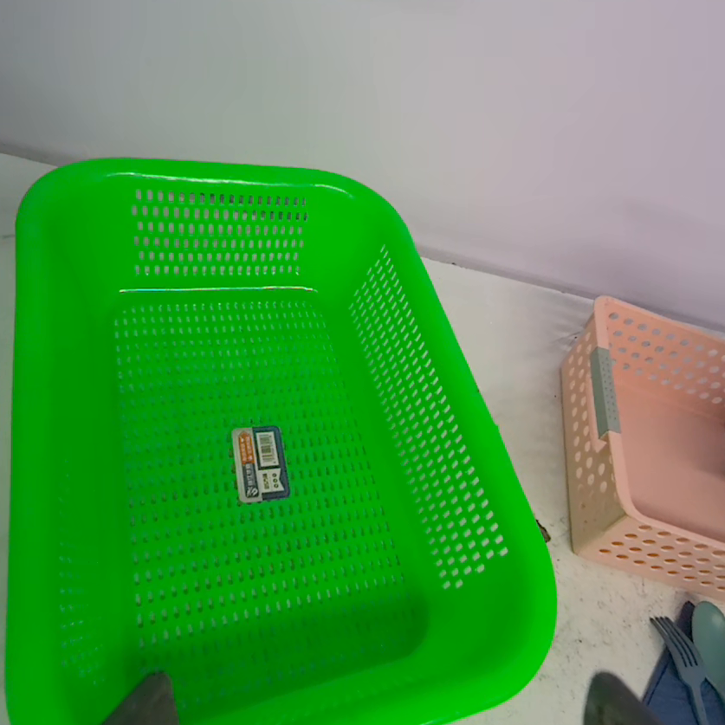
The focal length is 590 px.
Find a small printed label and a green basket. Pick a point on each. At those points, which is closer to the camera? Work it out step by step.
Small printed label: pixel (259, 453), depth ≈ 41.9 cm
Green basket: pixel (340, 615), depth ≈ 37.3 cm
Depths: 37.3 < 41.9
Closer: green basket
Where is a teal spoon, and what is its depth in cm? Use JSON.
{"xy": [709, 630], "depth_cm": 44.0}
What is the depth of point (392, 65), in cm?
49.5
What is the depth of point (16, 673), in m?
0.229
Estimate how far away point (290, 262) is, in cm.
49.5
